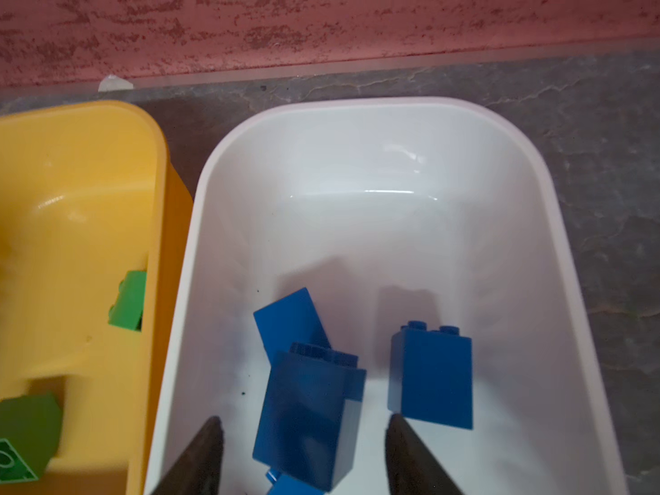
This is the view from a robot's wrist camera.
If you removed whichever of the blue block near column 430, row 395 or the green block near column 10, row 445 is further left in the image, which would remain?
the blue block

Is it true or false that the blue block near column 430, row 395 lies on the side of the green block near column 10, row 445 opposite the left?
true

